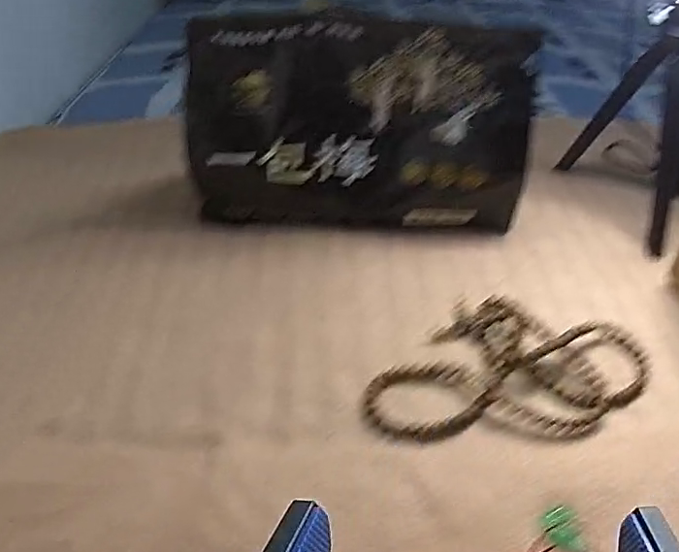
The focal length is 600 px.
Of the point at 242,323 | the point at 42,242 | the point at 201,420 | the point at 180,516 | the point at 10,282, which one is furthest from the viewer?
the point at 42,242

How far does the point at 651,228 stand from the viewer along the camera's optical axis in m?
0.418

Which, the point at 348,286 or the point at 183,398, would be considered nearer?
the point at 183,398

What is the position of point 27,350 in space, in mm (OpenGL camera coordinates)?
(-196, -38, -334)

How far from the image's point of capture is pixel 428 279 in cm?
38.1

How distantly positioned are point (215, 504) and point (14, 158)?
423 mm

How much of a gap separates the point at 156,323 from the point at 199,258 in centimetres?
6.5

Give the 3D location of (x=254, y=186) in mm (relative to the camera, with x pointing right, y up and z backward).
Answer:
(-60, 62, -411)

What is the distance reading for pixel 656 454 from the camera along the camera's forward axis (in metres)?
0.269

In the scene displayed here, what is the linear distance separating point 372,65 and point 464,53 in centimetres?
5.8

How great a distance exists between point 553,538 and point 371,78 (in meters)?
0.294

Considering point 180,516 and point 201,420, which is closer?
point 180,516

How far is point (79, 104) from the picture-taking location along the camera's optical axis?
0.679 metres

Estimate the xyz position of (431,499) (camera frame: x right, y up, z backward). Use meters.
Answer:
(0.040, -0.102, -0.258)

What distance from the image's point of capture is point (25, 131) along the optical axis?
0.540 metres

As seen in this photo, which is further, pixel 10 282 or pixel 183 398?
pixel 10 282

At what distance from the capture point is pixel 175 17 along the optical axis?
0.974 m

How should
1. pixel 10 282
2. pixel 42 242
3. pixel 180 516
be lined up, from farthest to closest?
pixel 42 242 > pixel 10 282 > pixel 180 516

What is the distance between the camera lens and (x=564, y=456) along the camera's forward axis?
0.893ft

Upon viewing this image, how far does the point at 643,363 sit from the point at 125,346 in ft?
1.003

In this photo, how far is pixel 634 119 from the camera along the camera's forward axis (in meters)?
0.640

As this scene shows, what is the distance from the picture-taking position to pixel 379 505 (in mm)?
256

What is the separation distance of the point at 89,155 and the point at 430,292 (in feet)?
1.147
